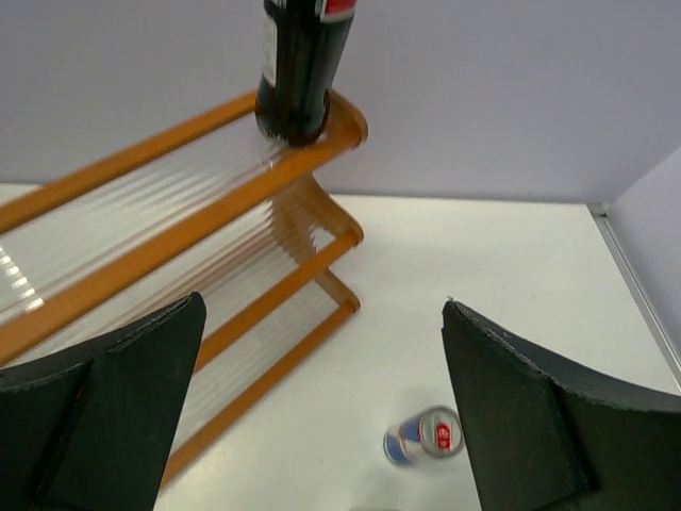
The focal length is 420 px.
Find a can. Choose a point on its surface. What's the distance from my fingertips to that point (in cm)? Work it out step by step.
Where the fingertips would meet: at (322, 307), depth ~ 14.9 cm
Can: at (427, 437), depth ~ 42.6 cm
Ahead = object depth - fingertip depth = 42.6 - 14.9 = 27.7 cm
Right of the fingertips ~ 9.7 cm
Down from the fingertips ~ 16.6 cm
Total distance = sqrt(ahead**2 + right**2 + down**2) = sqrt(27.7**2 + 9.7**2 + 16.6**2) = 33.7 cm
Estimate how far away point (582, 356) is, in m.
0.669
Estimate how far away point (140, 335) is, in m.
0.104
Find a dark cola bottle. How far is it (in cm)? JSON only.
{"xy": [305, 31], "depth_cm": 27.4}
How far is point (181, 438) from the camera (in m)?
0.495
